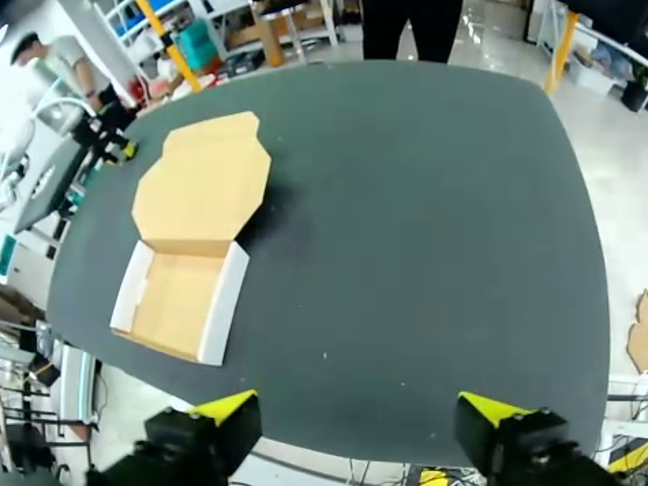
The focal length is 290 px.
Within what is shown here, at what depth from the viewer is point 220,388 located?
11.55 inches

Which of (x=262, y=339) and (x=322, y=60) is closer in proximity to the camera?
(x=262, y=339)

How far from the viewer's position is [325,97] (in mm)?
500

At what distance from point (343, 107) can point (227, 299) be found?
37.2 cm

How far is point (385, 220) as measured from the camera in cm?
34.1

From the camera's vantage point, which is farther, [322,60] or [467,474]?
[322,60]

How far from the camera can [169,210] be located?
0.372 m

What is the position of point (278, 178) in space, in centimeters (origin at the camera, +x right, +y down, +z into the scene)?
(-6.8, -9.8, 41.9)

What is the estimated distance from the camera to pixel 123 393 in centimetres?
114.9

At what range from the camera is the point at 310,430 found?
0.250m

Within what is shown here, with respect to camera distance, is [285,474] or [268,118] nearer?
[268,118]

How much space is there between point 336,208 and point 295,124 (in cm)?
21.0

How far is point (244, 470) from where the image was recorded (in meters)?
0.780

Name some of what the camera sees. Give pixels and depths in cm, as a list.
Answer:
- box (191, 231): 35.3 cm

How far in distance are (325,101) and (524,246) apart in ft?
1.359

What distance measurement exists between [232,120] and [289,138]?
11.7 cm

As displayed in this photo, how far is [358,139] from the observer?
1.379ft

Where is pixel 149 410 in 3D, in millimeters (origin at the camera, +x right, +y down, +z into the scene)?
(-921, 786, 1066)
